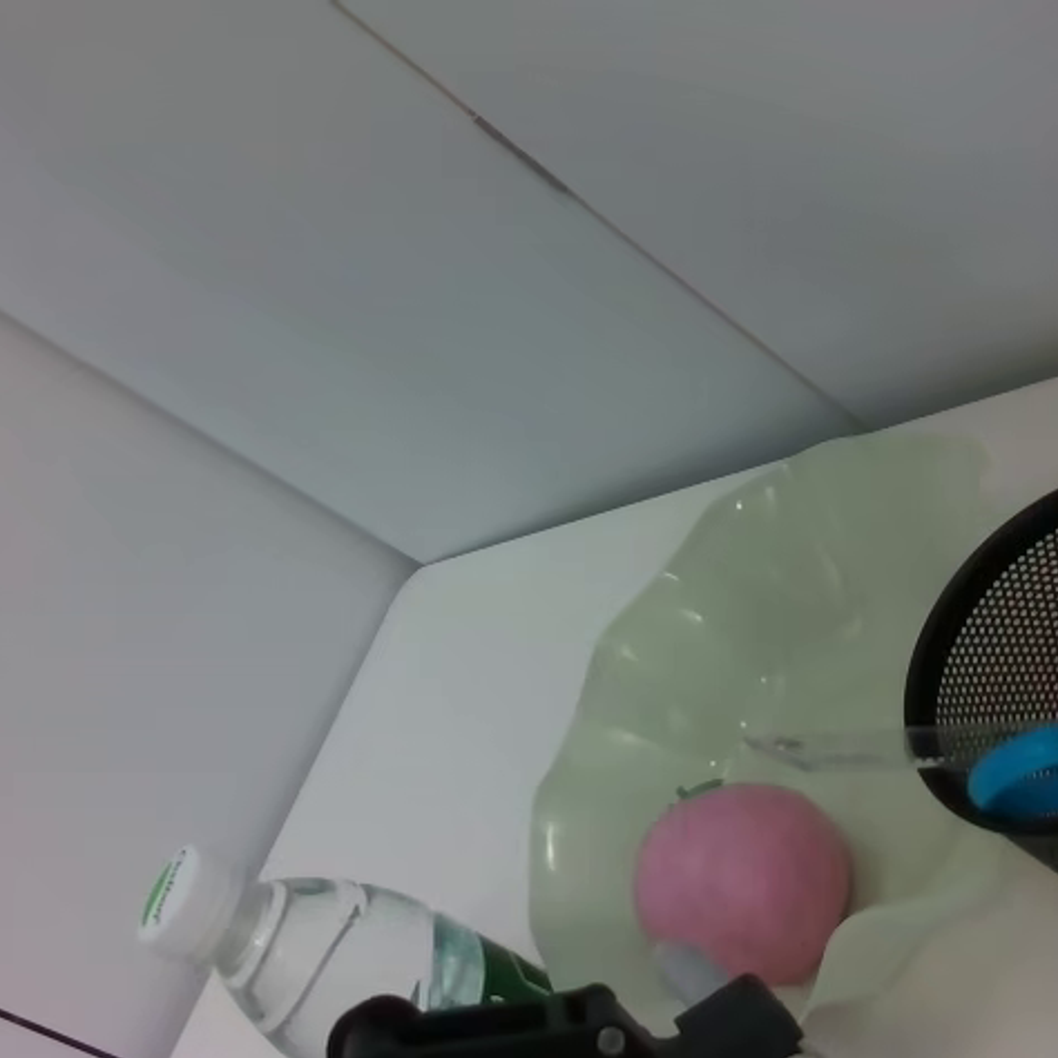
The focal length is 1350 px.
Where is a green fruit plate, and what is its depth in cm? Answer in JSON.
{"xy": [784, 581], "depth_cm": 49.5}
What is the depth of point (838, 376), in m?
0.562
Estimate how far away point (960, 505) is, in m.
0.418
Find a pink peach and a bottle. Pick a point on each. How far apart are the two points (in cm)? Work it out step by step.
Pink peach: at (739, 878), depth ≈ 39.6 cm
Bottle: at (315, 949), depth ≈ 40.2 cm
Gap across the image ≈ 12.7 cm
Depth gap = 40.2 - 39.6 = 0.6 cm
Distance = √(gap across the image² + depth gap²) = √(12.7² + 0.6²) = 12.7 cm
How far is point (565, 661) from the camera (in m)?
0.670
